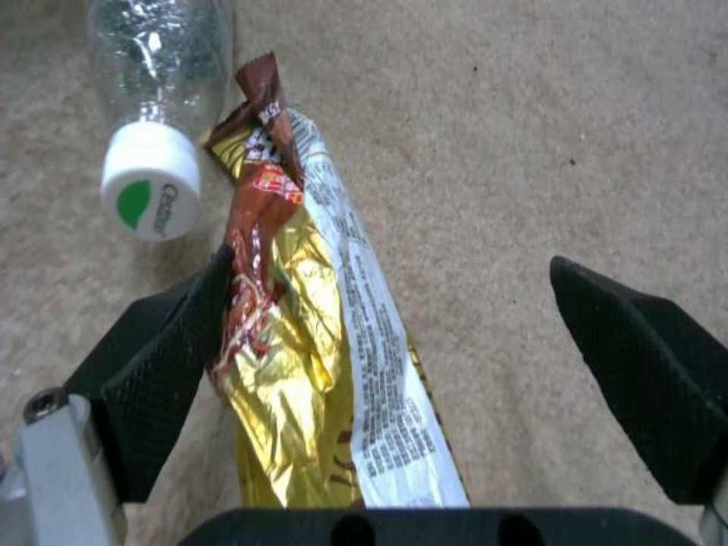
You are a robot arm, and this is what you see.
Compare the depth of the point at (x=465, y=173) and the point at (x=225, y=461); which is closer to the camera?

The point at (x=225, y=461).

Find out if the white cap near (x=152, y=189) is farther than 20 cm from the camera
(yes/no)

No.

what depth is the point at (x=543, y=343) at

17 cm.

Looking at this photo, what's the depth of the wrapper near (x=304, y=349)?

12 cm.

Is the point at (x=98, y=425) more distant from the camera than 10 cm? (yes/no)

No.

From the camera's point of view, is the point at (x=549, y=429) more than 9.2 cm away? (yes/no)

Yes.

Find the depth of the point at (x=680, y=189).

21 cm.

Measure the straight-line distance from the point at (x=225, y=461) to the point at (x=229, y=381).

4 cm.

